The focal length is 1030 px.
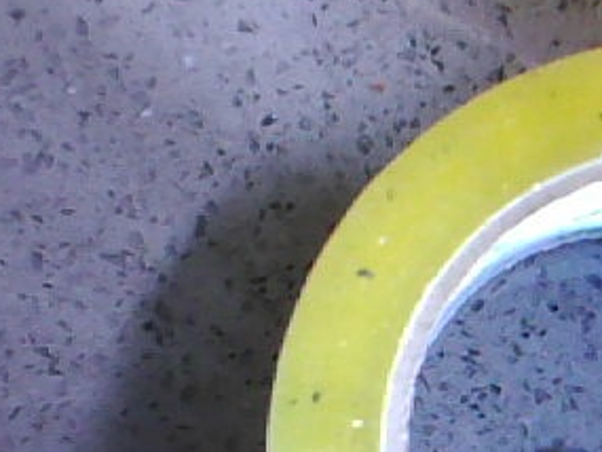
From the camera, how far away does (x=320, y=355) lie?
0.456 feet

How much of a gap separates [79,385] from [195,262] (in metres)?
0.03

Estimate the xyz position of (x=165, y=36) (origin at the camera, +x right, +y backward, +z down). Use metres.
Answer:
(-0.026, -0.204, -0.037)

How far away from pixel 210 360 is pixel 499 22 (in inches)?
3.23

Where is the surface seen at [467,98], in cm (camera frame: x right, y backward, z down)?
(3.1, -19.2, -2.4)

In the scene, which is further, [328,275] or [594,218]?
[594,218]

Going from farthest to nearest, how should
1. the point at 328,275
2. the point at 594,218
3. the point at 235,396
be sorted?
the point at 235,396 → the point at 594,218 → the point at 328,275

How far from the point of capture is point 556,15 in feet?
0.63

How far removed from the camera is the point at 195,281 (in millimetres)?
192

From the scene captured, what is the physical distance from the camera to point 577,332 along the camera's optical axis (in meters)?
0.18

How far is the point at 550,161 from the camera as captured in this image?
143 mm

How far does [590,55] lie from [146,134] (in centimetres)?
8.8

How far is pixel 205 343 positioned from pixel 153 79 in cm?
5.3

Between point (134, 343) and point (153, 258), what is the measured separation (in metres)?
0.02

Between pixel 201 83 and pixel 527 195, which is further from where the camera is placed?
pixel 201 83

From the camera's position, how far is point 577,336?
7.11 inches

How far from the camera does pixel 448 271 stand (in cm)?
14.1

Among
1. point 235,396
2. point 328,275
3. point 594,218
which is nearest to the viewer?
point 328,275

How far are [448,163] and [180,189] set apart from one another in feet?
0.22

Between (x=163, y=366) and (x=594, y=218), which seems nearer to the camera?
(x=594, y=218)

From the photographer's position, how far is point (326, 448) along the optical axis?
0.447 feet

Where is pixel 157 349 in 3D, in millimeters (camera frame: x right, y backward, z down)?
(-26, -190, 23)

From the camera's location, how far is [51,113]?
7.98 inches
